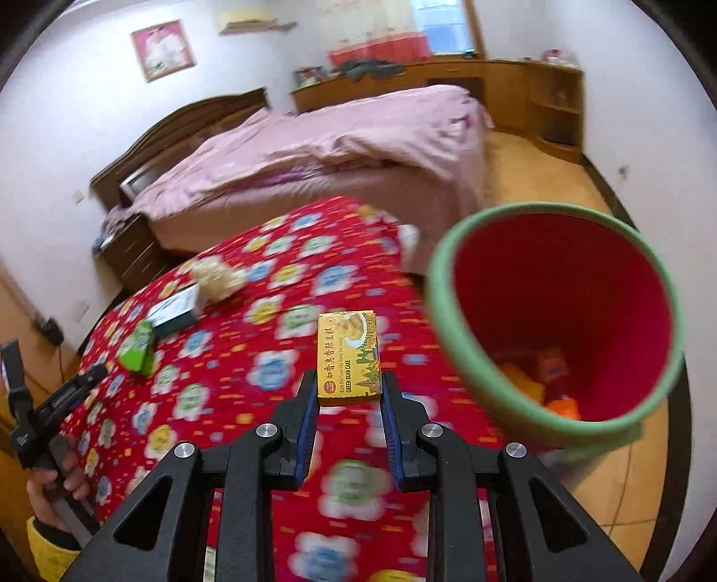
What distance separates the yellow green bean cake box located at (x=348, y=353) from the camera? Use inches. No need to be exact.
It's roughly 4in from the lens.
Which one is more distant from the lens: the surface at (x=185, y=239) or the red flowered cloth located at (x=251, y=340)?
It's the surface at (x=185, y=239).
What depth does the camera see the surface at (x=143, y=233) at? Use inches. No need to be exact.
Around 56in.
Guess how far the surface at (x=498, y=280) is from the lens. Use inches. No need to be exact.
I'd say 11in.
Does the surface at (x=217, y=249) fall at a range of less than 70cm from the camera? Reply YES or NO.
YES
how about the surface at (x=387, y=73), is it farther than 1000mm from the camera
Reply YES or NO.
YES
